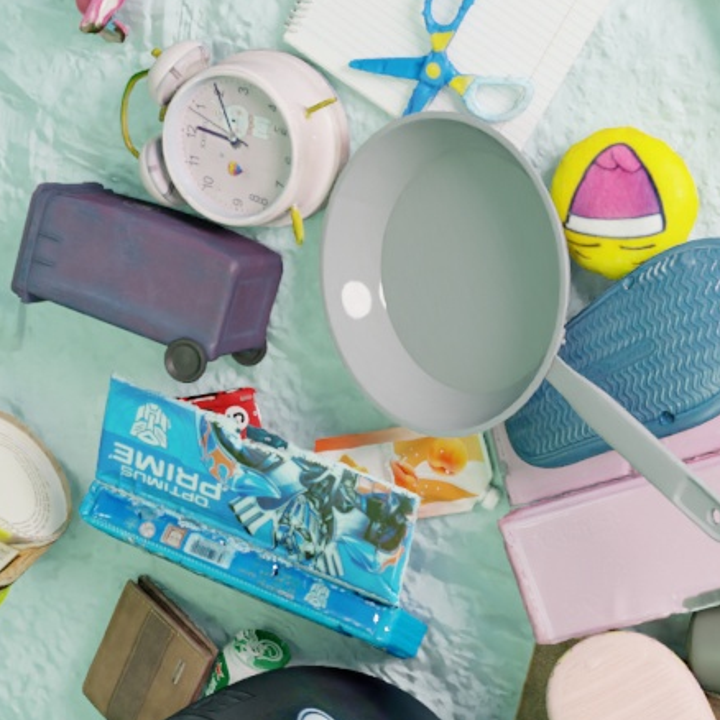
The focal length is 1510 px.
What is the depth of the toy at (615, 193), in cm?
91.5
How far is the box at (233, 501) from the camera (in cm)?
102.6
